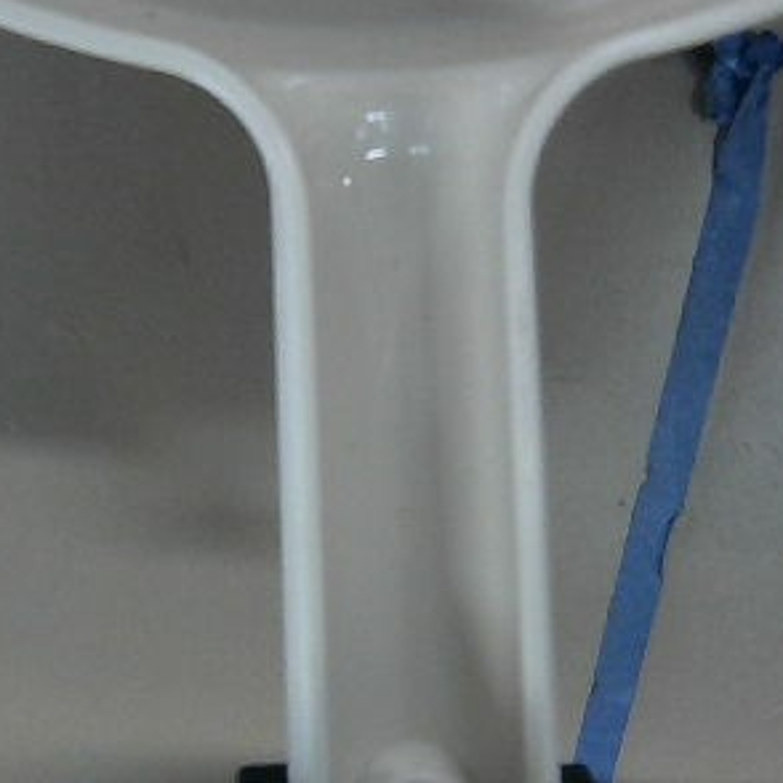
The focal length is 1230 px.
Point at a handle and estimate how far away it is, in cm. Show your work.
Location: (419, 619)
Edges: (287, 558), (545, 553)
Size in pixels = √((545 - 287)² + (558 - 553)²) = 258 px
Actual size ≈ 3.2 cm
Distance from the camera = focal length · actual size / size in pixels = 1230 · 3.2 / 258 = 15.3 cm
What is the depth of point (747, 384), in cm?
24.7
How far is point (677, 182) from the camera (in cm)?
23.5
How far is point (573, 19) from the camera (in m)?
0.175
